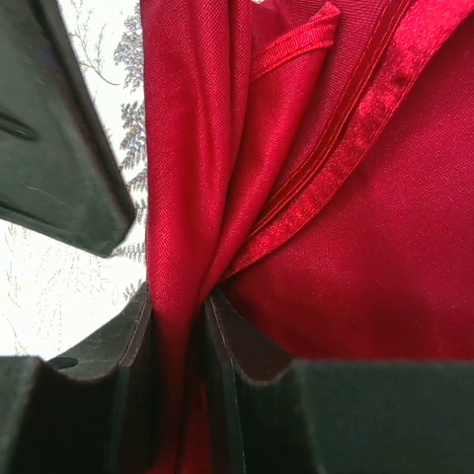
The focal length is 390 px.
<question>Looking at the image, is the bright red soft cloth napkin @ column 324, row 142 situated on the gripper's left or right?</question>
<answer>Right.</answer>
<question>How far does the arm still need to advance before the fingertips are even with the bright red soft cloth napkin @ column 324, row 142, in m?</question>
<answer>0.023 meters.</answer>
